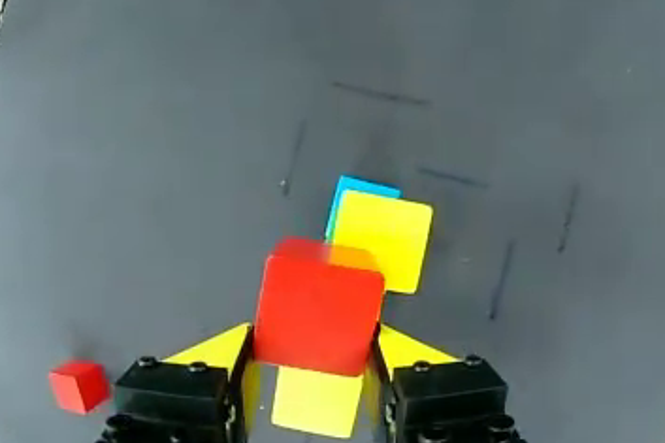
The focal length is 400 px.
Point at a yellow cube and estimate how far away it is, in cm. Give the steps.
Position in the image: (390, 227)
Endpoints: (334, 231), (425, 251)
Size in the image = √((425 − 334)² + (251 − 231)²) = 93 px
Actual size ≈ 3.0 cm
Depth = focal length × actual size ÷ size in the image = 400 × 3.0 ÷ 93 = 12.9 cm
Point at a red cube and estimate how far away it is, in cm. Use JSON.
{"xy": [80, 381], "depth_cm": 21.3}
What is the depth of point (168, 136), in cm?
23.6
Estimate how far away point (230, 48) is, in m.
0.231
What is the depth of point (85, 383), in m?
0.217
